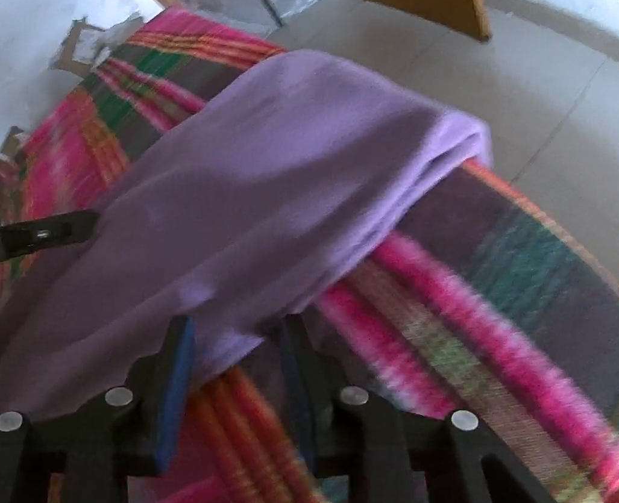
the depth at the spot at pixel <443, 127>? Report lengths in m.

It's roughly 0.133 m from the lens.

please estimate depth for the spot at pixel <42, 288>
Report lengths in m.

Roughly 0.182 m from the viewpoint.

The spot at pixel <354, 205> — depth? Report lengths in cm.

Looks like 13.5 cm.

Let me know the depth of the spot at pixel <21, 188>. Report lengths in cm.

The camera is 42.8 cm from the spot at pixel <21, 188>.

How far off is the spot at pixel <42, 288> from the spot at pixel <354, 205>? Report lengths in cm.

approx 18.8 cm

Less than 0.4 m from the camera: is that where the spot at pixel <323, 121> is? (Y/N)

Y

